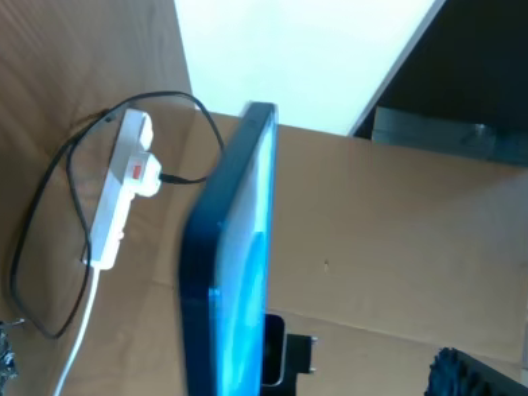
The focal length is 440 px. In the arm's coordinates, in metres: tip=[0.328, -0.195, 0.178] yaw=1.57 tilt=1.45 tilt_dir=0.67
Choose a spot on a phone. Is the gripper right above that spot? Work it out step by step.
Phone: pixel (226, 270)
Going straight down, the gripper lands at: (215, 370)
Gap right in the image ≈ 0.021 m
Gap up in the image ≈ 0.012 m
Image right, in the arm's axes = (cos(yaw), sin(yaw)) = (cos(1.57), sin(1.57)) = (0.001, 1.000)
Image up, in the arm's axes = (-sin(yaw), cos(yaw)) = (-1.000, 0.001)
Move = gap right · image right + gap up · image up = 0.021 · (0.001, 1.000) + 0.012 · (-1.000, 0.001) = (-0.012, 0.021) m
Target = tip + move = (0.328, -0.195) + (-0.012, 0.021) = (0.316, -0.174) m
Length of the move = √((-0.012)² + 0.021²) = 0.024 m
Lined up (within 0.02 m)? 0.024 ≥ 0.02, so no
